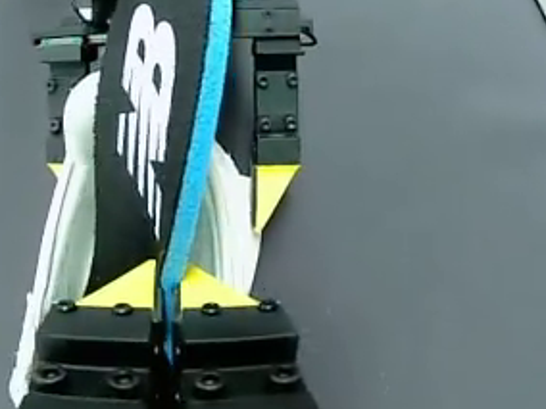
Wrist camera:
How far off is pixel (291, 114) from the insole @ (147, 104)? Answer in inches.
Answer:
That's roughly 3.8 inches.
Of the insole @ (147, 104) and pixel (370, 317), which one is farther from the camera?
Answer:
Pixel (370, 317) sits farther back.
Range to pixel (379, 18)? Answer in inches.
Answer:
Maybe 10.2 inches.
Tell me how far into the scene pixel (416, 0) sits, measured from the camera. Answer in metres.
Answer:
Somewhere near 0.263 metres.
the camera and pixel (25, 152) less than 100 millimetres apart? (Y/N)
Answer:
N
